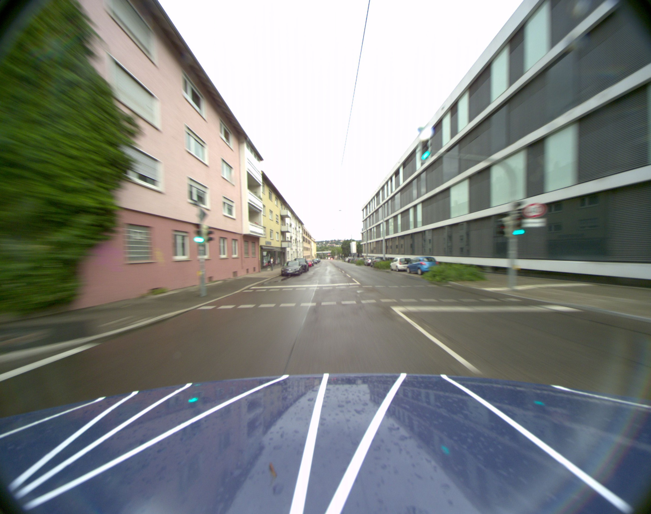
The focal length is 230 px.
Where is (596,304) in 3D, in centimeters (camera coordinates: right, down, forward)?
(836, 140, 710)

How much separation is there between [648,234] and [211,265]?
20.5 m

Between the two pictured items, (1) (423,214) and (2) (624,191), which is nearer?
(2) (624,191)

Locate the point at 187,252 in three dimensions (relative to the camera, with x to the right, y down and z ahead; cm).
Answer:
(-758, -40, 1249)

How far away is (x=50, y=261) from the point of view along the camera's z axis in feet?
18.9

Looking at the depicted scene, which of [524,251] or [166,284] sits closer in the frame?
[166,284]

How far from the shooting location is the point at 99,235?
742cm

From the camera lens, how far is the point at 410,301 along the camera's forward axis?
8376mm

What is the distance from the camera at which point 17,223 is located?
5571mm

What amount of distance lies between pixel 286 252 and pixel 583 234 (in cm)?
3702

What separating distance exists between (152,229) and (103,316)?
4.53 metres

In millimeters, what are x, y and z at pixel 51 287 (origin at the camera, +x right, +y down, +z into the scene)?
(-6948, 702, 5774)

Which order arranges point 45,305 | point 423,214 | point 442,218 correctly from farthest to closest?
point 423,214 > point 442,218 > point 45,305

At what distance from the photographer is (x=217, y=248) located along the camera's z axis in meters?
15.7

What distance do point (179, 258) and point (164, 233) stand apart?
1694 mm

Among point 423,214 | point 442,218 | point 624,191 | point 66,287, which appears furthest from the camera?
point 423,214

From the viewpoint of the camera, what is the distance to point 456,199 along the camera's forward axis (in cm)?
2083

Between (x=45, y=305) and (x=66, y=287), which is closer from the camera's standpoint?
(x=45, y=305)

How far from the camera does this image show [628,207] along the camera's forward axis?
356 inches

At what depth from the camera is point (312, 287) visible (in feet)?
43.5

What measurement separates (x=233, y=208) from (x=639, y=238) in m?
22.2

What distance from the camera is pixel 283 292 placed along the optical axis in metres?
11.7

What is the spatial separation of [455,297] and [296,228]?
5228 centimetres
